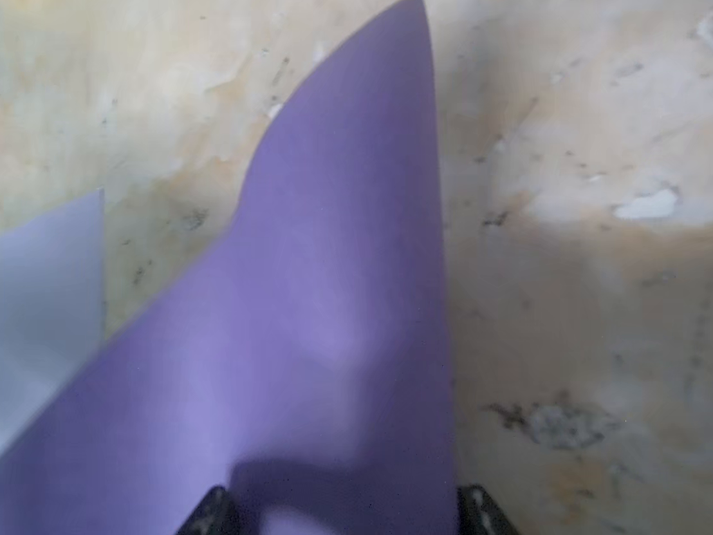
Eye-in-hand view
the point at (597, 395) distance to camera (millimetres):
93
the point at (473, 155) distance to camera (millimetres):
109
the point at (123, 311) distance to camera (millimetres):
189
